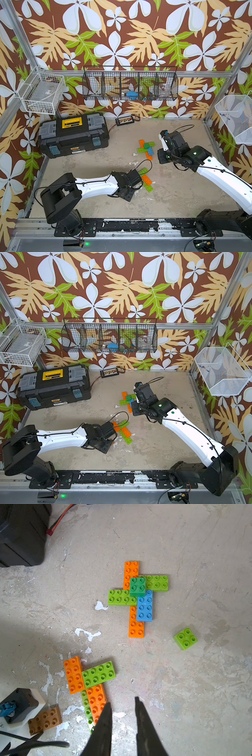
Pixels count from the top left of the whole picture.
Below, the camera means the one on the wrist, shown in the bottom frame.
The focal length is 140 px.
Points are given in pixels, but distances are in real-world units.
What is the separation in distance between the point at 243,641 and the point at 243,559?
6.87 inches

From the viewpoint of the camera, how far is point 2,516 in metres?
0.247

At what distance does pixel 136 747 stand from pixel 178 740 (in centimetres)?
7.9

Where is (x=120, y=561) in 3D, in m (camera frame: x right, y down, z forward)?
(-0.014, -0.155, 0.345)

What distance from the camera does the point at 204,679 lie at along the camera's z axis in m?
0.281

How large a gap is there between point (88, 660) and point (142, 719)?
0.246 metres

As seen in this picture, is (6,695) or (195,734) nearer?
(195,734)

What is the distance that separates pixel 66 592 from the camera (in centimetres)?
34.0

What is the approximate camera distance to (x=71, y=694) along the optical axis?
29.5 cm

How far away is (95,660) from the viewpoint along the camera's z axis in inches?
12.00

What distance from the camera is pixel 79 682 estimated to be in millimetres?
278

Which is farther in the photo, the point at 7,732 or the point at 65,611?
the point at 65,611

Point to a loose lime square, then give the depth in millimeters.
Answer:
(185, 638), 279 millimeters

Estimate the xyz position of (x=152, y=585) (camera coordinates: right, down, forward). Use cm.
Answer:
(5.8, -8.9, 30.5)

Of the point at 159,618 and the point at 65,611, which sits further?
the point at 65,611

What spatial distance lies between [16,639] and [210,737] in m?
0.448

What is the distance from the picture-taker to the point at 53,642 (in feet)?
1.046

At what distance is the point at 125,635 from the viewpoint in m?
0.310
